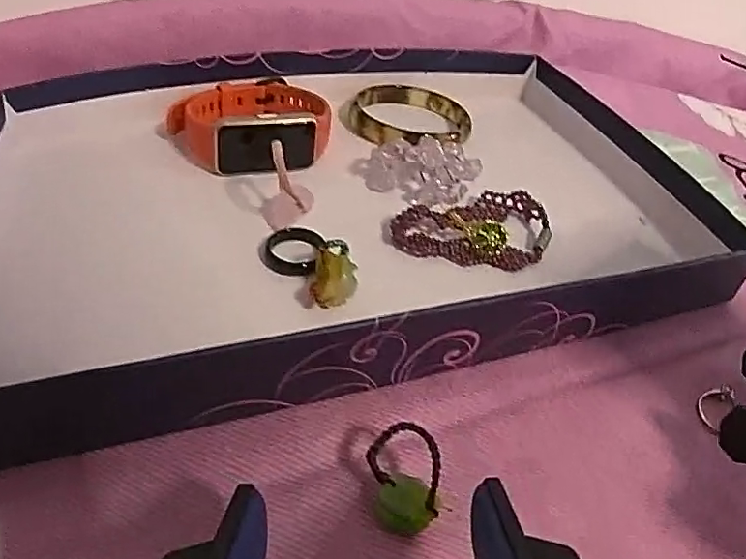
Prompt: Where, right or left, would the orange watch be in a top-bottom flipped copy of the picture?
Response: Left

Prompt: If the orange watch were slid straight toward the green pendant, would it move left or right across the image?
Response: Right

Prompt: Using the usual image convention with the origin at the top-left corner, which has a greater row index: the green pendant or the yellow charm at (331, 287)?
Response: The green pendant

